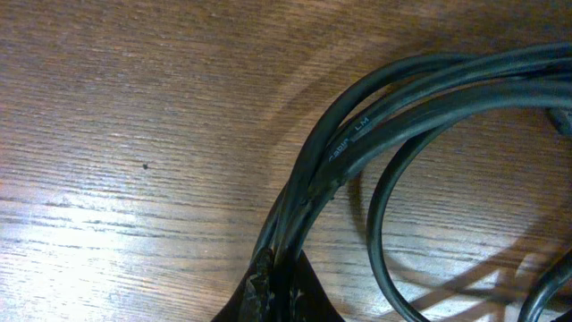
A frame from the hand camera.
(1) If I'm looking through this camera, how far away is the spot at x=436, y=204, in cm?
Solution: 11.7 cm
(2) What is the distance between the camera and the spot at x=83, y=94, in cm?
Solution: 11.3 cm
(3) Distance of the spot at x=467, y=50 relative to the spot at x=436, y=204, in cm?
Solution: 5.9 cm
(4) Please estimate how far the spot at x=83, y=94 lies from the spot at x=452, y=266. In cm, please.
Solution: 16.8 cm
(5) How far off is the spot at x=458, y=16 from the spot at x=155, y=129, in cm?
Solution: 11.8 cm
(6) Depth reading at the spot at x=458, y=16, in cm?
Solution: 9.7 cm
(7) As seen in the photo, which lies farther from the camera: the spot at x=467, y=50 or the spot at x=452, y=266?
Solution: The spot at x=452, y=266
